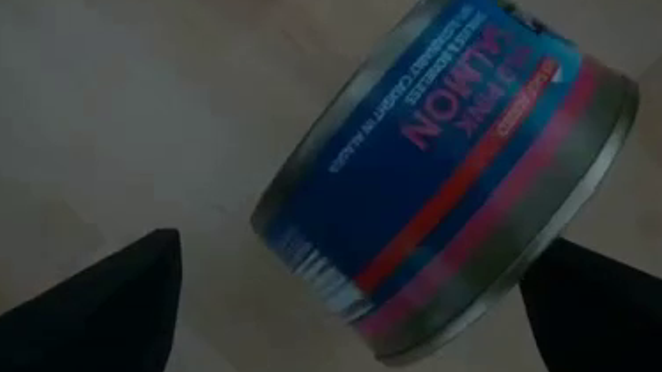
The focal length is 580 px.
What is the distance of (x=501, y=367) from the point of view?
0.179 meters

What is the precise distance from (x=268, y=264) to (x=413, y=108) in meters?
0.101

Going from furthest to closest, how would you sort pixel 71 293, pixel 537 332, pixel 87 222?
pixel 87 222
pixel 537 332
pixel 71 293

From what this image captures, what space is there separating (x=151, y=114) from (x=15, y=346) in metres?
0.121

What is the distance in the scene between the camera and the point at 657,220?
18.7 centimetres

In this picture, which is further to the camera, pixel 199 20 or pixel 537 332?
pixel 199 20

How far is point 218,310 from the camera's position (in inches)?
6.75

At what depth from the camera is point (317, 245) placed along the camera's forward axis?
91 mm

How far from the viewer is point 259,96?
0.577ft

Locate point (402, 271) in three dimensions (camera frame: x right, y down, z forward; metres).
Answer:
(0.011, 0.013, 0.087)

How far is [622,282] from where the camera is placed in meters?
0.082

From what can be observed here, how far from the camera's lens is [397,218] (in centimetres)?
8.5

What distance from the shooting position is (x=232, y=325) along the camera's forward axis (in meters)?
0.172

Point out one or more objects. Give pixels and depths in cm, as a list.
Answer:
- blue-and-red salmon tin (448, 163): 8.3 cm

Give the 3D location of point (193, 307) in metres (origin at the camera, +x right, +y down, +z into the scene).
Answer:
(-0.041, 0.036, 0.171)

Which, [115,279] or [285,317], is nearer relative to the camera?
[115,279]

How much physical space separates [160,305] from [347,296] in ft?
0.096

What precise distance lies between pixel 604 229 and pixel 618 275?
0.110 metres
